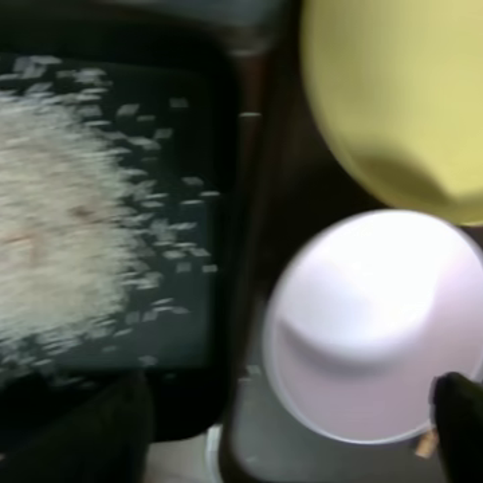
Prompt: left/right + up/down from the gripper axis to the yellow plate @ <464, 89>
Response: 10.0 cm right and 4.2 cm up.

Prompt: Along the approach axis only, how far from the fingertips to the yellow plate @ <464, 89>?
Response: Approx. 19.1 cm.

